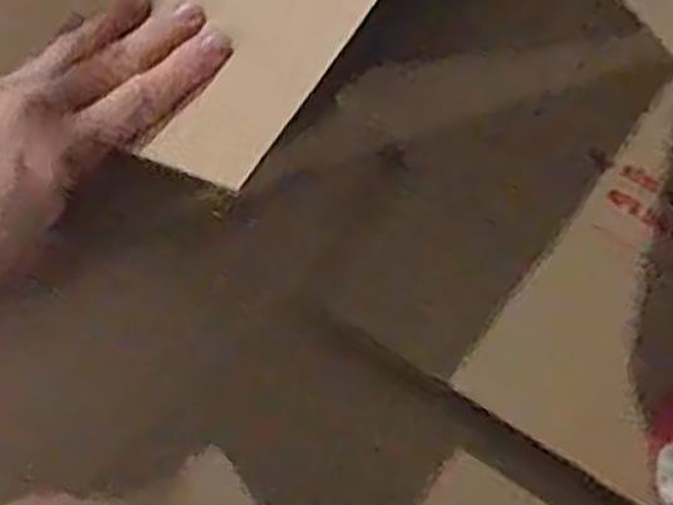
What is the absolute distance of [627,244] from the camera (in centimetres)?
41.8

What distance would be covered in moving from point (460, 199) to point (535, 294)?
2.08 inches

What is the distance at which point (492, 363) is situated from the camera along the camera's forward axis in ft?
1.314

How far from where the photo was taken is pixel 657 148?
17.03 inches

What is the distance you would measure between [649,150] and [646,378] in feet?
0.335

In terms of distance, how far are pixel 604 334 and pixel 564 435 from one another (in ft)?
0.150

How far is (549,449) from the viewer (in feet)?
1.296

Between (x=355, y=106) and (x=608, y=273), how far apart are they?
130 mm

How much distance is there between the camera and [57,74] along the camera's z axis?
0.343m

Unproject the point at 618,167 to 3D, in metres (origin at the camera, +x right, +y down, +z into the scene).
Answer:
(0.120, -0.036, 0.426)

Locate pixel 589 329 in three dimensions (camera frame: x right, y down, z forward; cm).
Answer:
(10.4, 3.3, 40.5)

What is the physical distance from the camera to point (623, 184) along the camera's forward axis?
0.425 metres

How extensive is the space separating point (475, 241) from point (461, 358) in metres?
0.052

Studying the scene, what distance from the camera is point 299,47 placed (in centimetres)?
34.3

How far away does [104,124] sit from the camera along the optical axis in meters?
0.335

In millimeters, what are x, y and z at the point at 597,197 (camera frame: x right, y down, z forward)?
(110, -23, 421)

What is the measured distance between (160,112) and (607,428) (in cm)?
22.3

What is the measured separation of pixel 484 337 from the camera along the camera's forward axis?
1.321 ft
